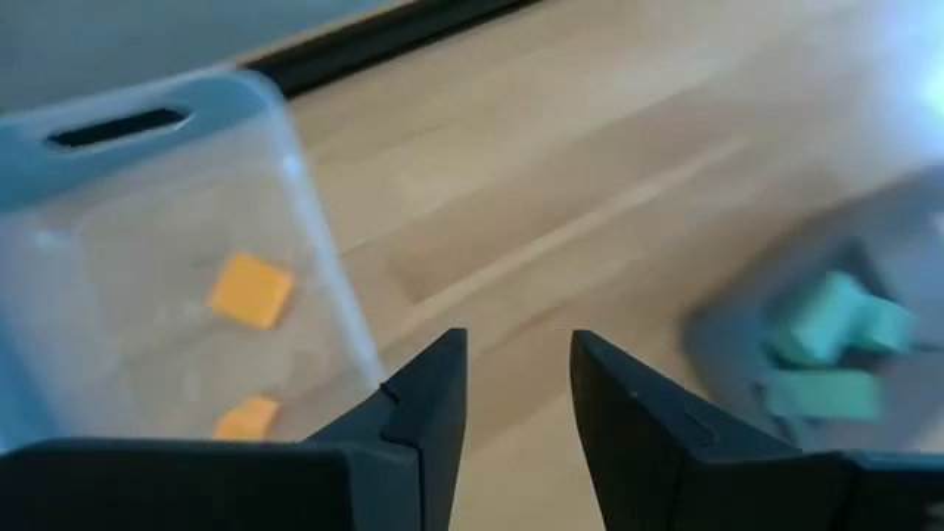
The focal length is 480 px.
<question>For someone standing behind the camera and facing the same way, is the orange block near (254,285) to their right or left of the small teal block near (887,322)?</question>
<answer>left</answer>
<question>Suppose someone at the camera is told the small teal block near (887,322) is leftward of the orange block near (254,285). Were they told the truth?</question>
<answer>no</answer>
